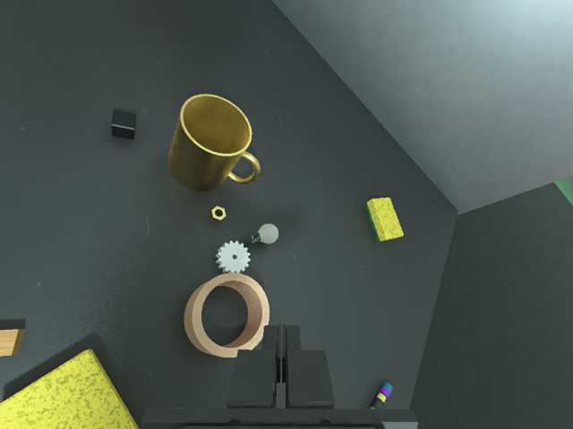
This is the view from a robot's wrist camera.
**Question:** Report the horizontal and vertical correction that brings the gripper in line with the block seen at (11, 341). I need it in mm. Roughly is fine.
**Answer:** 246 mm to the left, 61 mm down

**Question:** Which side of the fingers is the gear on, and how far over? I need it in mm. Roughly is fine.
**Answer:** 77 mm to the left

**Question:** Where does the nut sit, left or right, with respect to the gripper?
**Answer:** left

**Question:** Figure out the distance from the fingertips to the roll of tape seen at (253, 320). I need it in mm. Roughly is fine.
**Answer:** 211 mm

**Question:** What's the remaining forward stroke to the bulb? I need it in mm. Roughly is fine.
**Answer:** 249 mm

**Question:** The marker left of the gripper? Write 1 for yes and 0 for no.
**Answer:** 0

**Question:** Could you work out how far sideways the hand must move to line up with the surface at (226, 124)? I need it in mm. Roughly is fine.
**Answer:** 83 mm to the left

